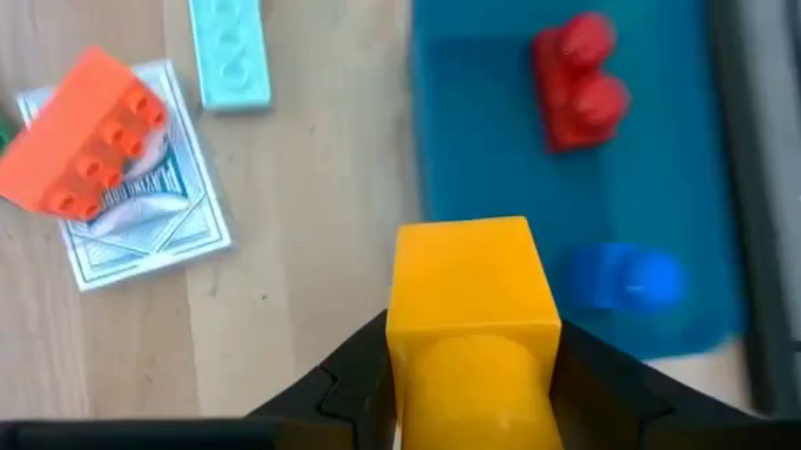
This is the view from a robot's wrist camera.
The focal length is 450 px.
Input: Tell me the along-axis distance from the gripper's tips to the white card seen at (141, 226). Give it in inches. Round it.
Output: 4 in.
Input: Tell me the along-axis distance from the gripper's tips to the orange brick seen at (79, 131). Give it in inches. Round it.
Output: 3 in.
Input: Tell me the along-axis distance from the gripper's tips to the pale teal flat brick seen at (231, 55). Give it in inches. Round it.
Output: 5 in.
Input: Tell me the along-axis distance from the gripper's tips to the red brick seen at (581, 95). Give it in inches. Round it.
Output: 5 in.
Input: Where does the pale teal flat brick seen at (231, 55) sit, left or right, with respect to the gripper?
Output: Left.
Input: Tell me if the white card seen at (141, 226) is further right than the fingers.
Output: No.
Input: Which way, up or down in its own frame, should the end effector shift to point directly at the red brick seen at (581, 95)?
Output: Up.
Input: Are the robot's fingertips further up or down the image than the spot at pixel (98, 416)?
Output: Up.
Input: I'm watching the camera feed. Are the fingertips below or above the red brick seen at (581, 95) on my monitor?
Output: Below.
